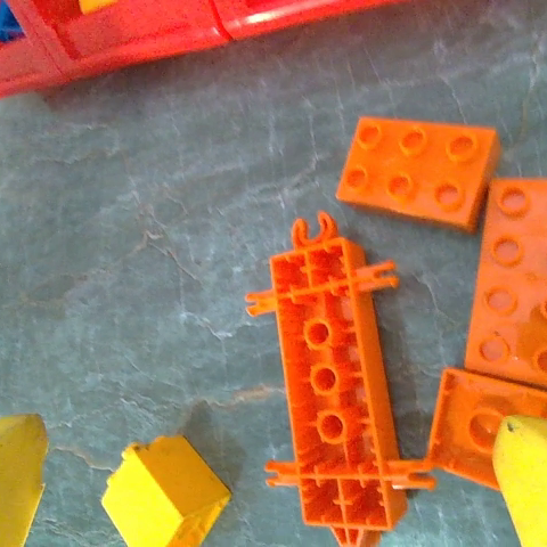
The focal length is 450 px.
To push the orange brick at (418, 170) aside, should the gripper travel along the left or right part of the frame?
A) right
B) left
-> A
If you guide a person facing the camera toward the orange brick at (418, 170) by clock directions, with 12 straight ahead, is it closer to 3 o'clock or 9 o'clock?
A) 9 o'clock
B) 3 o'clock
-> A
